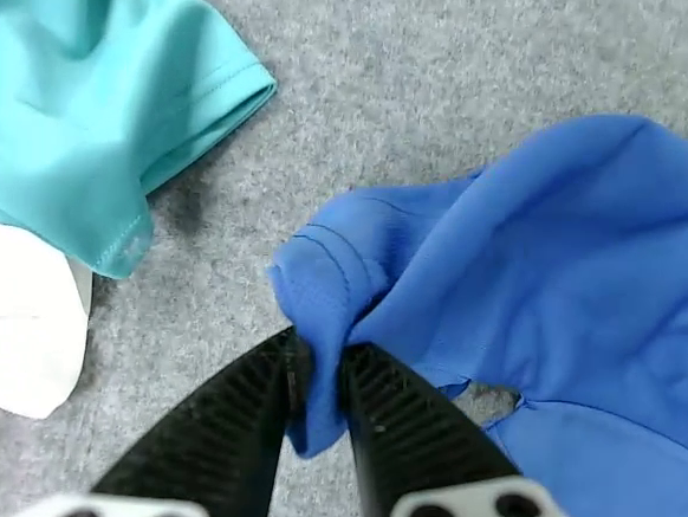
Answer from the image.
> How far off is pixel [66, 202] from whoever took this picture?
About 0.192 m.
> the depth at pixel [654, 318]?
About 0.226 m.
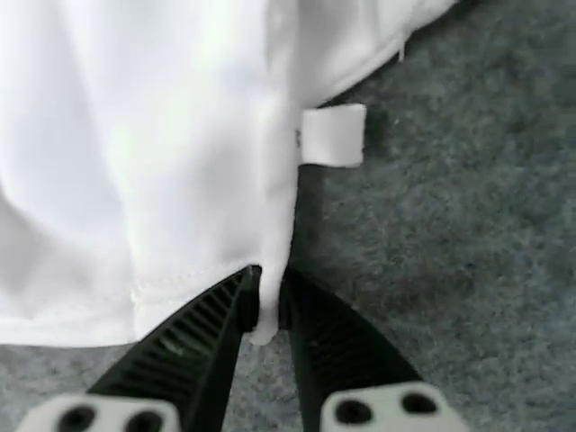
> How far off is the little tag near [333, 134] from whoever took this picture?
About 0.111 m.
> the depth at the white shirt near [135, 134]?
About 0.113 m.
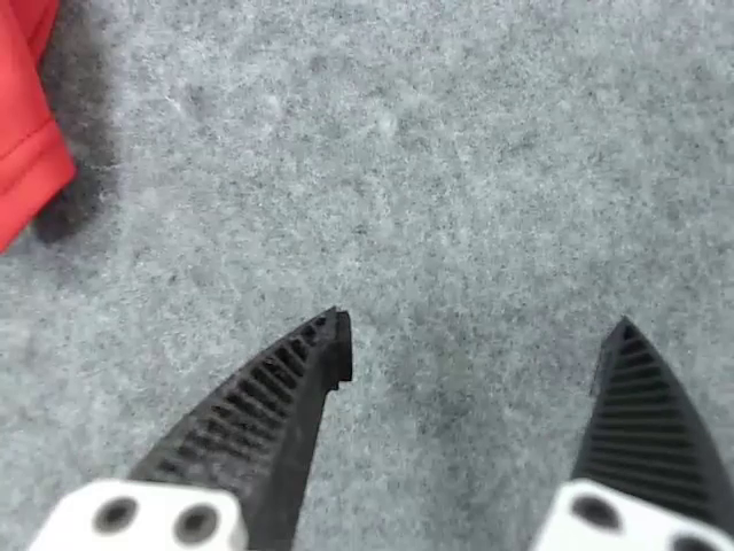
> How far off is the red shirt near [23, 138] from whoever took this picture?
About 0.155 m.
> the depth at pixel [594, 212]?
About 0.165 m.
